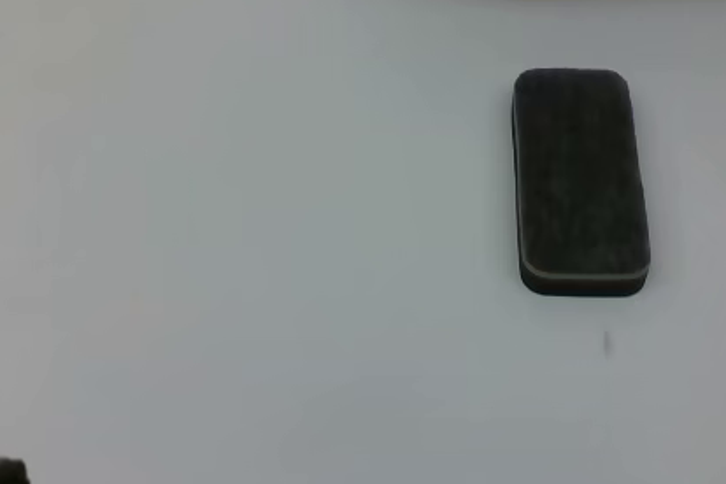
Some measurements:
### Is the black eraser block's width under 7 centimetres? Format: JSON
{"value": true}

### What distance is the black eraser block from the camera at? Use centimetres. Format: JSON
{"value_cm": 43.7}

